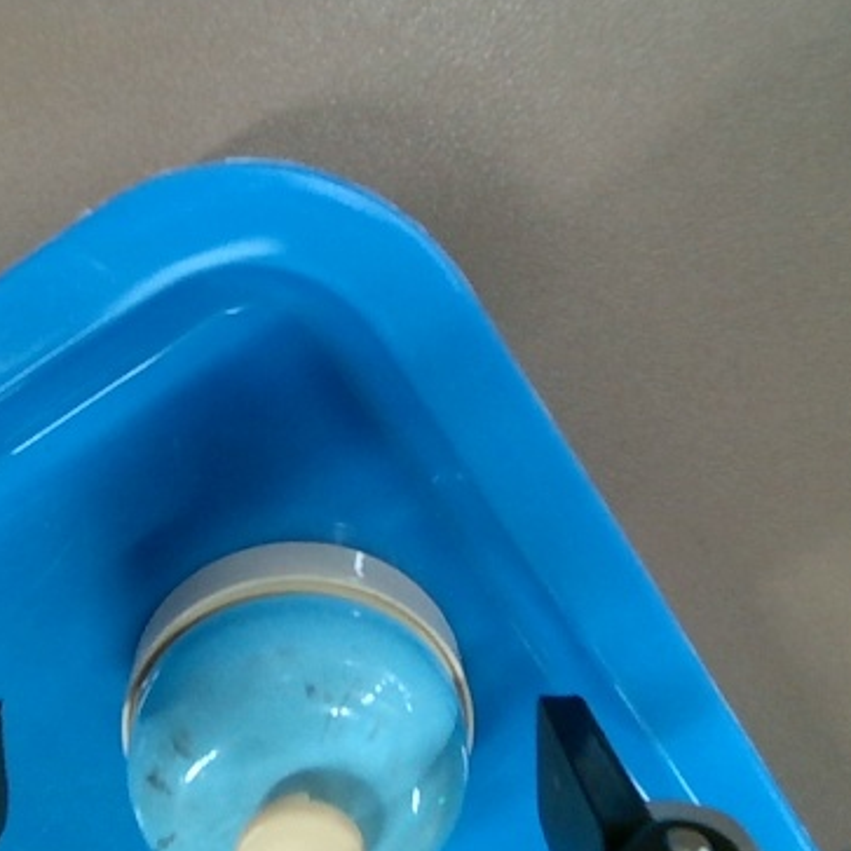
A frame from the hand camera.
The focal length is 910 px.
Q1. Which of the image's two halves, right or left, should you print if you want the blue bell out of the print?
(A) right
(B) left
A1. A

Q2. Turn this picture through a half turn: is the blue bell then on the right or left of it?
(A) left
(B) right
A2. B

